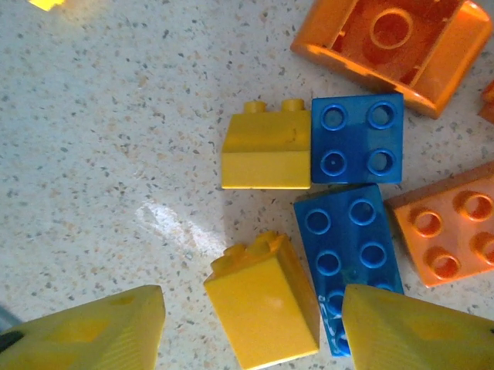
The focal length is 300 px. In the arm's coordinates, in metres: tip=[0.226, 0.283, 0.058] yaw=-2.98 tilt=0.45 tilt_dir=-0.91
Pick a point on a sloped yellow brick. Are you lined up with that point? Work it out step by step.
Sloped yellow brick: pixel (266, 158)
Where the gripper would land: (262, 280)
Error right in the picture ≈ 0.002 m
Error up in the picture ≈ 0.044 m
Picture right, in the arm's axes = (cos(yaw), sin(yaw)) = (cos(-2.98), sin(-2.98)) = (-0.987, -0.161)
Picture up, in the arm's axes = (-sin(yaw), cos(yaw)) = (0.161, -0.987)
Move = error right × picture right + error up × picture up = 0.002 × (-0.987, -0.161) + 0.044 × (0.161, -0.987) = (0.005, -0.044) m
New position = tip + move = (0.226, 0.283) + (0.005, -0.044) = (0.231, 0.239) m
Length of the move = √(0.005² + (-0.044)²) = 0.044 m
Lined up (within 0.02 m)? 0.044 ≥ 0.02, so no
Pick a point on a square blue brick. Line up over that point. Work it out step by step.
Square blue brick: pixel (356, 139)
Where the gripper would land: (262, 280)
Error right in the picture ≈ 0.033 m
Error up in the picture ≈ 0.050 m
Picture right, in the arm's axes = (cos(yaw), sin(yaw)) = (cos(-2.98), sin(-2.98)) = (-0.987, -0.161)
Picture up, in the arm's axes = (-sin(yaw), cos(yaw)) = (0.161, -0.987)
Move = error right × picture right + error up × picture up = 0.033 × (-0.987, -0.161) + 0.050 × (0.161, -0.987) = (-0.025, -0.055) m
New position = tip + move = (0.226, 0.283) + (-0.025, -0.055) = (0.201, 0.228) m
Length of the move = √((-0.025)² + (-0.055)²) = 0.060 m
Already lined up (within 0.02 m)? 0.060 ≥ 0.02, so no
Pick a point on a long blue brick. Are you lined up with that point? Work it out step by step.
Long blue brick: pixel (351, 247)
Where the gripper would land: (262, 280)
Error right in the picture ≈ 0.031 m
Error up in the picture ≈ 0.011 m
Picture right, in the arm's axes = (cos(yaw), sin(yaw)) = (cos(-2.98), sin(-2.98)) = (-0.987, -0.161)
Picture up, in the arm's axes = (-sin(yaw), cos(yaw)) = (0.161, -0.987)
Move = error right × picture right + error up × picture up = 0.031 × (-0.987, -0.161) + 0.011 × (0.161, -0.987) = (-0.029, -0.016) m
New position = tip + move = (0.226, 0.283) + (-0.029, -0.016) = (0.197, 0.267) m
Length of the move = √((-0.029)² + (-0.016)²) = 0.033 m
Lined up (within 0.02 m)? 0.033 ≥ 0.02, so no
